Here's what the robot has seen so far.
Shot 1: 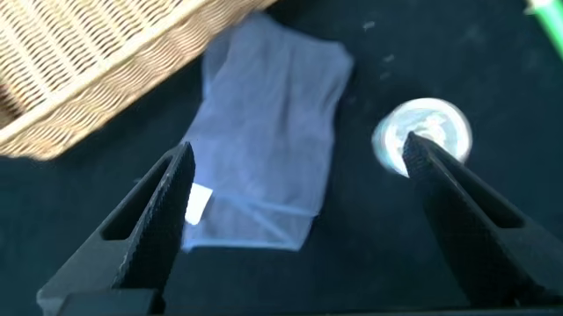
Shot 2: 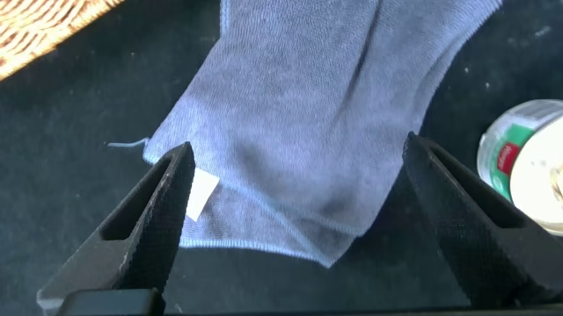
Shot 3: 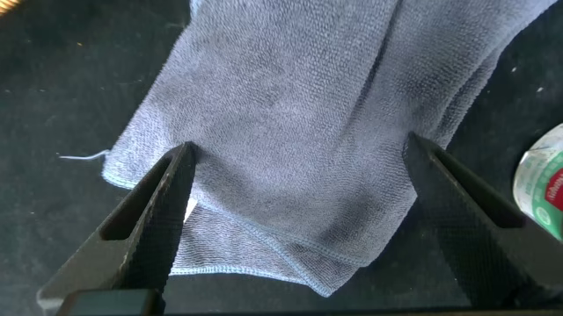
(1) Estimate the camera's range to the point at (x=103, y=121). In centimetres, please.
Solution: I'd say 13.9 centimeters.
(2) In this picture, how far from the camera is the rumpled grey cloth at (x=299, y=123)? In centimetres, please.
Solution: It's about 11.1 centimeters away.
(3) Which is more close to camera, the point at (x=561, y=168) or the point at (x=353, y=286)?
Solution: The point at (x=561, y=168) is closer.
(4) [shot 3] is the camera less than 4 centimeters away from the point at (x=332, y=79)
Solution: No.
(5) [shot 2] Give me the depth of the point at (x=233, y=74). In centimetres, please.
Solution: That's 14.3 centimeters.
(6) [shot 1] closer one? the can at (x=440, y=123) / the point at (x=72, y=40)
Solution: The closer one is the can at (x=440, y=123).
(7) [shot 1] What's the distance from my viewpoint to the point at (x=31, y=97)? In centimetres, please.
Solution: That's 27.4 centimeters.
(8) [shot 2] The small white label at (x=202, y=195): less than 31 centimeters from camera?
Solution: Yes.
